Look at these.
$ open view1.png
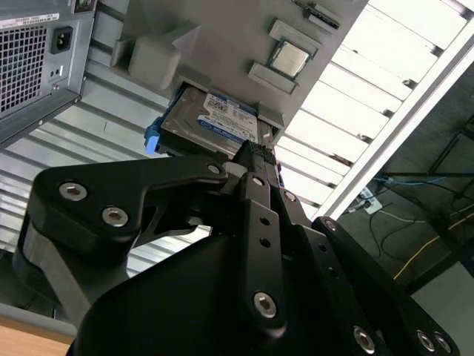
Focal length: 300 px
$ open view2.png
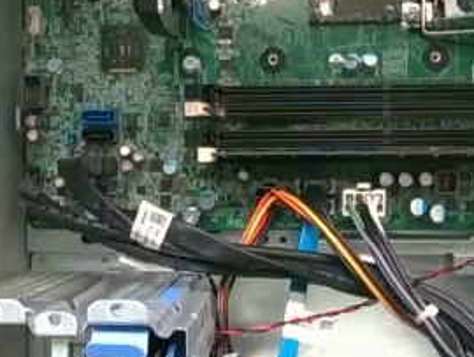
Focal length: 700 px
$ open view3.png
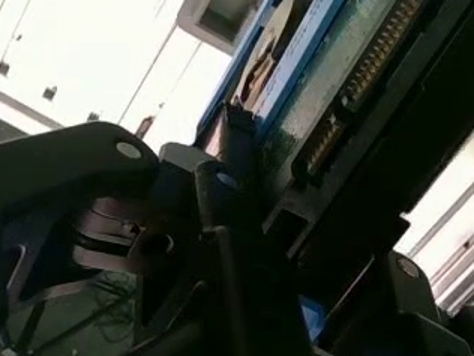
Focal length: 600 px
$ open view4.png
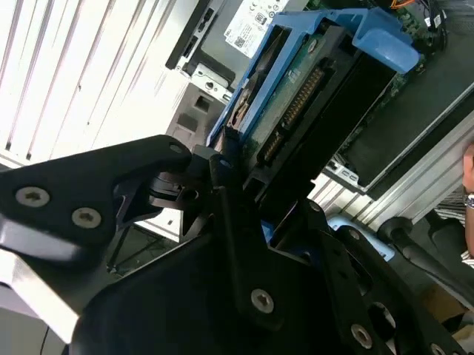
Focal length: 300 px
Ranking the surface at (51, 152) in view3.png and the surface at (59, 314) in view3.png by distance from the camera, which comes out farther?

the surface at (59, 314) in view3.png

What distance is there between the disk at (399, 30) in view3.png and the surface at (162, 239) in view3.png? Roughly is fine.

about 58 mm

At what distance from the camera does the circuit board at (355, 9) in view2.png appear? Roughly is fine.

about 328 mm

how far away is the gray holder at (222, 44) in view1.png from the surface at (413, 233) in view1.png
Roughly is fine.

about 1607 mm

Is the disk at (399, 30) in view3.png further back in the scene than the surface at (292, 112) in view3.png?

no

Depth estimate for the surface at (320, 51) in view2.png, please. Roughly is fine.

about 330 mm

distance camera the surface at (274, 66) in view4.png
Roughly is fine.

about 151 mm

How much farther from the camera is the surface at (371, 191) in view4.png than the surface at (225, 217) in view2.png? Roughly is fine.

113 mm

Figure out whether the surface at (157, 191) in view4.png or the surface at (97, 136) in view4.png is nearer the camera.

the surface at (157, 191) in view4.png

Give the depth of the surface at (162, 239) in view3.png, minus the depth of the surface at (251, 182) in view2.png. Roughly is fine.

-211 mm

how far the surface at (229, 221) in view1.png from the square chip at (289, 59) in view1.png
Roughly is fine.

about 259 mm

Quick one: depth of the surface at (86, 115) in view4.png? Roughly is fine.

about 552 mm

